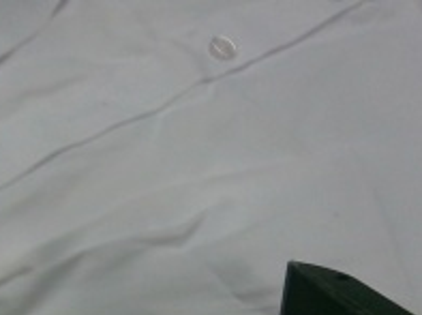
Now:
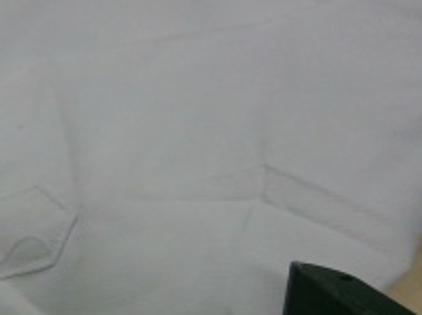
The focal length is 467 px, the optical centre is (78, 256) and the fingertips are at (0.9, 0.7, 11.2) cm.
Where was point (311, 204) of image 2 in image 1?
out of view
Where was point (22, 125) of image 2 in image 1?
[332, 215]
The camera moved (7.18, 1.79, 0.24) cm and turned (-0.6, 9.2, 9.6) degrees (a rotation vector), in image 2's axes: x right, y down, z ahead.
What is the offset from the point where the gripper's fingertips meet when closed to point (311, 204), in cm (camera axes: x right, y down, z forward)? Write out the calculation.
In image 1: out of view, so can't triangulate
Estimated depth ≈ 14.7 cm
Right of the camera = (x − centre x) × depth ÷ focal length = (311 − 78) × 14.7 ÷ 467 = 7.3 cm
Down from the camera = (y − centre y) × depth ÷ focal length = (204 − 256) × 14.7 ÷ 467 = -1.6 cm
From the fingertips = (right, down, depth) − fingertips = (7.3, -1.6, 14.7) − (0.9, 0.7, 11.2) = (6.4, -2.3, 3.5) cm
Between the fingers? no
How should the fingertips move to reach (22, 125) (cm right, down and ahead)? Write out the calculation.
In image 1: (332, 215)
Lens distortion: small
Without the rotation = (332, 215) rotated by (0.6, -9.2, -9.6) degrees = (233, 180)
Shift in x = 233 − 22 = 211 px
Pixels from centre = 233 − 78 = 155 px
Depth = (focal length × move right − pixels from centre × move ahead) ÷ shift = (467 × 7.18 − 155 × 0.24) ÷ 211 = (3353.06 − 37.2) ÷ 211 = 3315.86 ÷ 211 = 15.7 cm
Right of the camera = (x − centre x) × depth ÷ focal length = (22 − 78) × 15.7 ÷ 467 = -1.9 cm
Down from the camera = (y − centre y) × depth ÷ focal length = (125 − 256) × 15.7 ÷ 467 = -4.4 cm
From the fingertips = (right, down, depth) − fingertips = (-1.9, -4.4, 15.7) − (0.9, 0.7, 11.2) = (-2.8, -5.1, 4.5) cm
Between the fingers? no
